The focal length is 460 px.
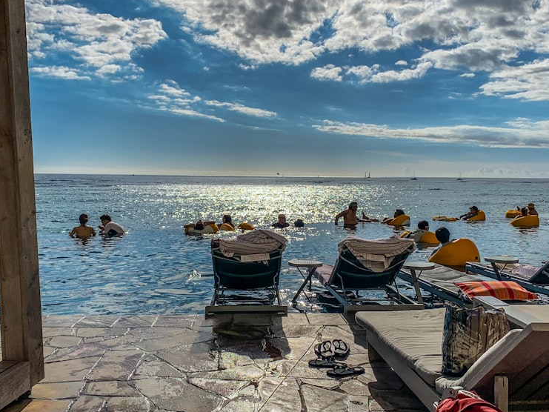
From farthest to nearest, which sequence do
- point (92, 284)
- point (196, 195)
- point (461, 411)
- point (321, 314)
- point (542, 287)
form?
point (196, 195), point (92, 284), point (542, 287), point (321, 314), point (461, 411)

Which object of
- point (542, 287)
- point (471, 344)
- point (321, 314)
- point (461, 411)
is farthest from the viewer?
point (542, 287)

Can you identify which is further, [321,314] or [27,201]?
[321,314]

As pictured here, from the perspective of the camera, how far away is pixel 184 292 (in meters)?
7.93

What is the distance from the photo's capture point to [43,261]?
11444mm

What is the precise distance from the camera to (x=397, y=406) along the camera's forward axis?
317 centimetres

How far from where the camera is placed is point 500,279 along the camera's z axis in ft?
23.5

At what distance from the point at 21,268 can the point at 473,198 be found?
5679cm

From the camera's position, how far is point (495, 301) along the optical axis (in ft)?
9.76

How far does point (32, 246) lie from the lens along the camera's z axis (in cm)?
329

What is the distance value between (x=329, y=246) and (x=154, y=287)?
7.26m

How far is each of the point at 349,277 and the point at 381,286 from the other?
51 cm

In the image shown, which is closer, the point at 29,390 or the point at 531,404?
the point at 531,404

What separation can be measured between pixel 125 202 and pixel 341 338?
136 ft

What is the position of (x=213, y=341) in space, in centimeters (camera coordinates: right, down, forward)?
(-61, 134, 455)

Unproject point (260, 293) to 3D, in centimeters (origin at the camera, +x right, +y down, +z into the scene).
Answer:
(-23, 146, 768)

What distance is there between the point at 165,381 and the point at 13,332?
3.74 feet

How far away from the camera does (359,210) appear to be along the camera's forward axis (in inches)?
1452

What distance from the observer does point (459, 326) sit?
256 centimetres

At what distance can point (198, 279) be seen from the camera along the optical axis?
9.04 m

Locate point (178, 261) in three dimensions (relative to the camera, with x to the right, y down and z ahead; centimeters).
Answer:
(-235, 138, 1135)

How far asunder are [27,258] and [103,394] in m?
1.11
